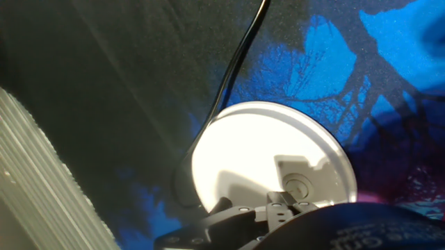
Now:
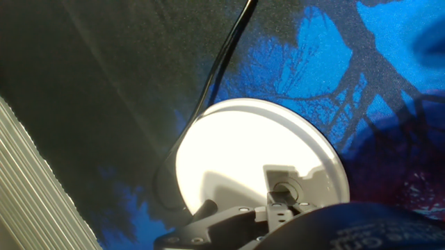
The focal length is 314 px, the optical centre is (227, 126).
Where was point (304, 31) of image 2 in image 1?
[310, 38]
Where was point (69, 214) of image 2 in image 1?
[87, 216]
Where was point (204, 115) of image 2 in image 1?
[217, 118]
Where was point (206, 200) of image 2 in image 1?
[221, 197]
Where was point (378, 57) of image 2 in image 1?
[380, 60]
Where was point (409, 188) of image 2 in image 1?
[412, 182]
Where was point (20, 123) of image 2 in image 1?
[40, 129]
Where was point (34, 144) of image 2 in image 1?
[54, 149]
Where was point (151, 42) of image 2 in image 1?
[166, 50]
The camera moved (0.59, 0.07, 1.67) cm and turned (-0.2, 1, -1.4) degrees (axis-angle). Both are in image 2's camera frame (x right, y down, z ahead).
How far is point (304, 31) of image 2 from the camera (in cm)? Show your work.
Same point in image 1: (310, 38)
Lens distortion: small
Corrected for the turn = (310, 38) rotated by (0.2, -1, 1.4) degrees = (306, 39)
Disparity in y = 39 - 31 = 8 px, too small to triangulate
Estimated depth: about 19.9 cm
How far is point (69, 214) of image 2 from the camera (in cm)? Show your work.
Same point in image 1: (87, 216)
Lens distortion: small
Corrected for the turn = (87, 216) rotated by (0.2, -1, 1.4) degrees = (78, 212)
Disparity in x = 78 - 69 = 9 px, too small to triangulate
Estimated depth: about 46.9 cm
